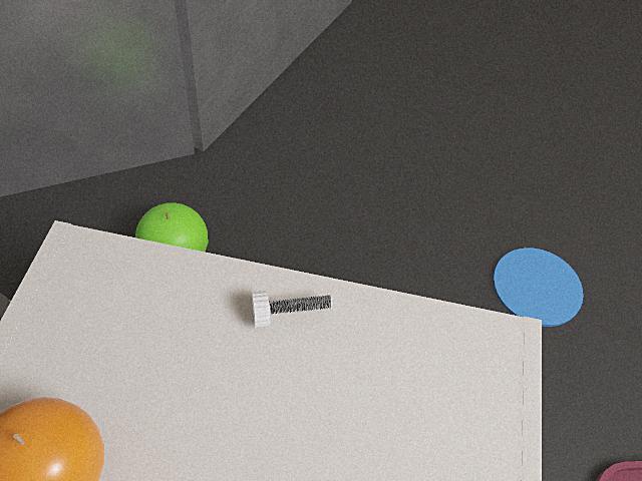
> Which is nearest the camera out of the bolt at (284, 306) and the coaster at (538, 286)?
The bolt, I think.
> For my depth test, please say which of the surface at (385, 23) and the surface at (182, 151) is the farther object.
The surface at (385, 23), by depth.
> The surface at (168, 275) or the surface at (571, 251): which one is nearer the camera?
The closer one is the surface at (168, 275).
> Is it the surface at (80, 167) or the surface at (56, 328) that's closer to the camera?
The surface at (56, 328) is closer.
